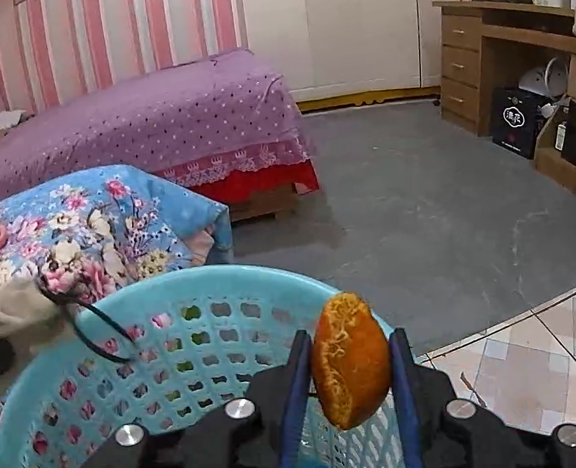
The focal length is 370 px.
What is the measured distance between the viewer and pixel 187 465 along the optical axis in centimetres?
5.9

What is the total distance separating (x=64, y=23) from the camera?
223.7 centimetres

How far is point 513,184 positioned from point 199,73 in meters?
1.38

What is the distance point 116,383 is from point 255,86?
935 millimetres

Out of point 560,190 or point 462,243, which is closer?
point 462,243

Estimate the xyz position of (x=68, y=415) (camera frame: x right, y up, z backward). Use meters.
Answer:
(-0.158, -0.121, -0.201)

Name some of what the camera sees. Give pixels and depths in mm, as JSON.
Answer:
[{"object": "wooden desk", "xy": [502, 47], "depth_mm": 1457}, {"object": "purple bed", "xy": [179, 112], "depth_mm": 991}]

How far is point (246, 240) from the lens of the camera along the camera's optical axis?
4.032 ft

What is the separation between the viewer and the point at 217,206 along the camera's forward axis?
0.63 metres

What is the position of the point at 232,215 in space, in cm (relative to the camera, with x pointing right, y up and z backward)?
(-18.6, 6.3, -123.0)

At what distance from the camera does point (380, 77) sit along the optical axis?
7.828ft

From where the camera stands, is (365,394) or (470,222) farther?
(470,222)

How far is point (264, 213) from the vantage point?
124.4cm

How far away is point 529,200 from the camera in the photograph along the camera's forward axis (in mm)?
1156

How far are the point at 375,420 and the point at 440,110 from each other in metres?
2.39

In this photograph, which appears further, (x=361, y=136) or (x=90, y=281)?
(x=361, y=136)

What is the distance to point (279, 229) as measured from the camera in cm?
125.6

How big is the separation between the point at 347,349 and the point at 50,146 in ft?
4.05
